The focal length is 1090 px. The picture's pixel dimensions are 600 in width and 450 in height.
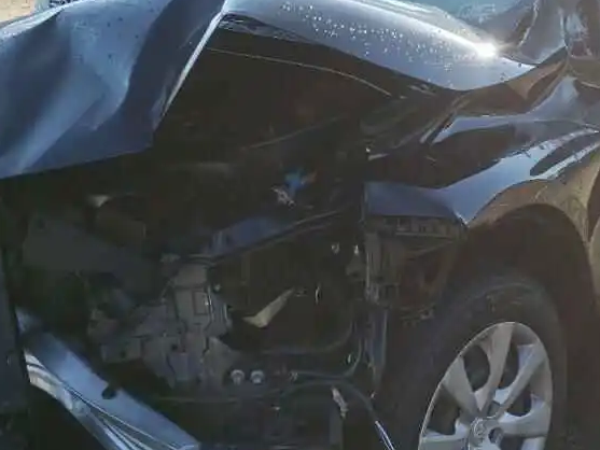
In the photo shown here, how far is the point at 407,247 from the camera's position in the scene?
2.33 m

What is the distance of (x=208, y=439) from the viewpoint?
2.32 m

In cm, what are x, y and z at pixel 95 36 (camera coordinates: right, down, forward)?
(-43, -40, 243)

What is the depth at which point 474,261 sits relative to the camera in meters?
2.59

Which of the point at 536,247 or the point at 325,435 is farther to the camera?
the point at 536,247

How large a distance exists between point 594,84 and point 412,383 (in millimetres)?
998

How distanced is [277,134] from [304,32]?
295 mm

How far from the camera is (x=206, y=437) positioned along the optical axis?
2.32m

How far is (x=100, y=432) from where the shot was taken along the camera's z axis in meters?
2.30

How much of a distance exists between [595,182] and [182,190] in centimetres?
106

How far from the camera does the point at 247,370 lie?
240cm

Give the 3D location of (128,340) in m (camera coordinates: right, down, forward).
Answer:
(-0.37, 0.25, 2.44)

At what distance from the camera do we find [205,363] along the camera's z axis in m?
2.40

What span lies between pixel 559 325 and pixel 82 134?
1323 mm

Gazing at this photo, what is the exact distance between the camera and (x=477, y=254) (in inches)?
103

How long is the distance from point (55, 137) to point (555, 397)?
144 cm

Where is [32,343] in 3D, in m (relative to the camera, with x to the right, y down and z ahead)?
(-0.57, 0.26, 2.41)

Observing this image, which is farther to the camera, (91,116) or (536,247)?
(536,247)

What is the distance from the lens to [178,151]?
252 centimetres

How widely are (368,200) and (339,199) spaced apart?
84mm
